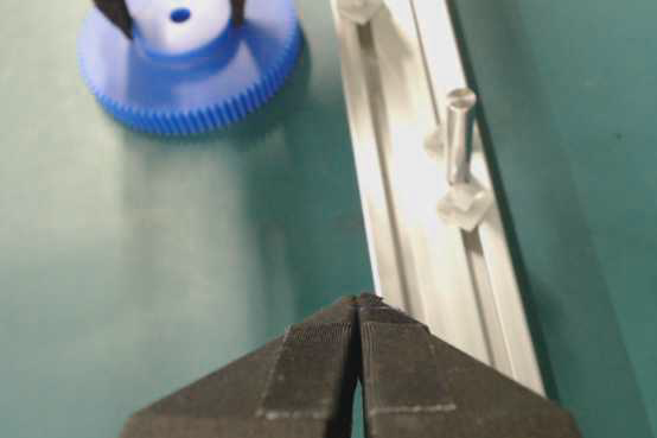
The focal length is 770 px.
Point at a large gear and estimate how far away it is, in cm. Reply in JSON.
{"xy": [190, 84], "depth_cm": 40.4}
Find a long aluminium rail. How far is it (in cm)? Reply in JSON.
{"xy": [391, 226], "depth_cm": 35.7}
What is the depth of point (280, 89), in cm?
41.7
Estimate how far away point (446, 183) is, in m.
0.35
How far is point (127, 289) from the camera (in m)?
0.37
